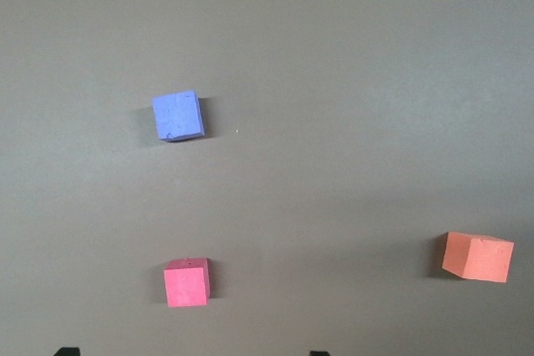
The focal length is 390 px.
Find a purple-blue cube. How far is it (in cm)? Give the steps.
Position in the image: (176, 117)
Edge pixels: (173, 93), (182, 140)
Apparent size = sqrt((182 - 173)^2 + (140 - 93)^2) = 48 px
Physical size ≈ 6.5 cm
Depth = focal length * physical size / apparent size = 390 * 6.5 / 48 = 52.8 cm
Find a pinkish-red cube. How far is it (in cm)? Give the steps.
Position in the image: (186, 284)
Edge pixels: (165, 284), (210, 281)
Apparent size = sqrt((210 - 165)^2 + (284 - 281)^2) = 45 px
Physical size ≈ 6.7 cm
Depth = focal length * physical size / apparent size = 390 * 6.7 / 45 = 58.1 cm
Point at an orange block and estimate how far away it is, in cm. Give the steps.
Position in the image: (476, 257)
Edge pixels: (472, 279), (481, 235)
Apparent size = sqrt((481 - 472)^2 + (279 - 235)^2) = 45 px
Physical size ≈ 6.4 cm
Depth = focal length * physical size / apparent size = 390 * 6.4 / 45 = 55.5 cm
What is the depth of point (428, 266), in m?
0.610
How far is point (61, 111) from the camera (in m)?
0.603
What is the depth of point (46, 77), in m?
0.596
